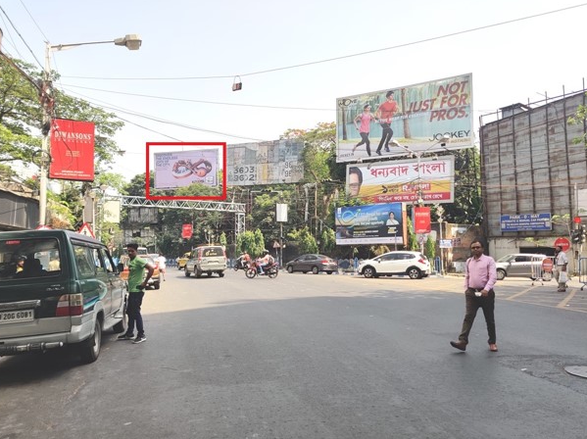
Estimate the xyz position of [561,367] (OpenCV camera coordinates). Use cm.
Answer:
(340, 188, 585)

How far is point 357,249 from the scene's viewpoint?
132 ft

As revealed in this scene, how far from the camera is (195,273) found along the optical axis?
96.0ft

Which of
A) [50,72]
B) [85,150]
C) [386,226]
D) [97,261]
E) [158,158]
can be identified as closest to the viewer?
[97,261]

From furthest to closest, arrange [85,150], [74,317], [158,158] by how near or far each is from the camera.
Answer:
[158,158], [85,150], [74,317]

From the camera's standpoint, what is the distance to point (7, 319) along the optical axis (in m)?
5.43

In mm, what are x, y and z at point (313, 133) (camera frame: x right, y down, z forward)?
(2245, -9831, 52830)

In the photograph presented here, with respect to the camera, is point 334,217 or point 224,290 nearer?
point 224,290

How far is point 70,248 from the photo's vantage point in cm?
599

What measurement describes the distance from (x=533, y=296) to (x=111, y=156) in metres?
30.5

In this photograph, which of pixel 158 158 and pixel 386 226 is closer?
pixel 386 226

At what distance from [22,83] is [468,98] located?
102 ft

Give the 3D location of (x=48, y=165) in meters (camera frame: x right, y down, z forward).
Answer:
(-7.75, -1.72, 14.52)

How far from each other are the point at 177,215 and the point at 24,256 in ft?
207

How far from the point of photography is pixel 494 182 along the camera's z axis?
118ft

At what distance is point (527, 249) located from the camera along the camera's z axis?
34725mm

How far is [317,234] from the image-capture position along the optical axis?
150 ft

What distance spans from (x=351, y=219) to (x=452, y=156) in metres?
9.52

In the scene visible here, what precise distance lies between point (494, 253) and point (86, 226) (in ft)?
98.3

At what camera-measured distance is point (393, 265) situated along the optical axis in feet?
86.9

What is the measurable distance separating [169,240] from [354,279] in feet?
159

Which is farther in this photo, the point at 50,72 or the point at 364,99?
the point at 364,99

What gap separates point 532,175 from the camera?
3367cm
